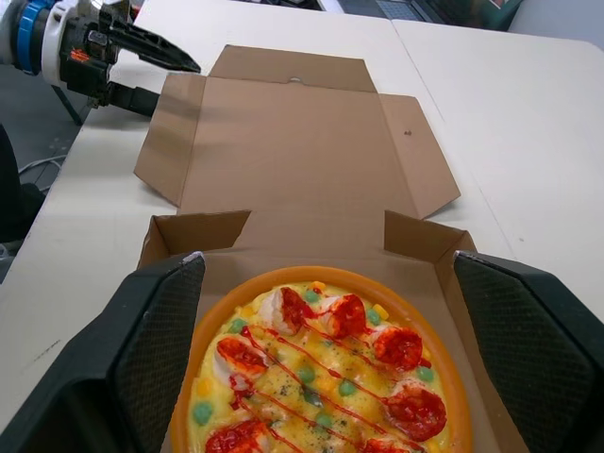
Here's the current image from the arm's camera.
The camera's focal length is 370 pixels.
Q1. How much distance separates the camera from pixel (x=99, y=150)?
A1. 335 mm

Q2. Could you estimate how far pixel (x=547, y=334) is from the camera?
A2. 65 mm

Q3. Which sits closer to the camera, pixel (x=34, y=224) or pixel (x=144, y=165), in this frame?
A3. pixel (x=34, y=224)

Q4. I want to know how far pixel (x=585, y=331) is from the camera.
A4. 62 mm

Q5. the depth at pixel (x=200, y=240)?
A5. 274 mm

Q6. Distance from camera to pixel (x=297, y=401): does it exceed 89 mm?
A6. yep

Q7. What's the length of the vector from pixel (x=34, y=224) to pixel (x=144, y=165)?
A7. 96 mm

